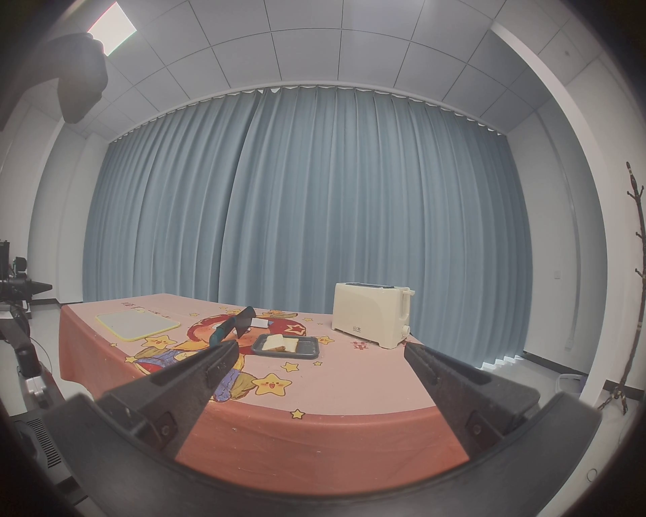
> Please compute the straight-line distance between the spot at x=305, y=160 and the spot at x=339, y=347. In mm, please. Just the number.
1417
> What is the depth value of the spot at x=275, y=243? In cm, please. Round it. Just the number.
129
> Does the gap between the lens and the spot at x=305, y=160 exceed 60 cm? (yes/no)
yes
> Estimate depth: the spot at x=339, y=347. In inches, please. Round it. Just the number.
17
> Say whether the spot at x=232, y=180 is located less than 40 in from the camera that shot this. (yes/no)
no
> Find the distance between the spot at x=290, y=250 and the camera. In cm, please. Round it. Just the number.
130
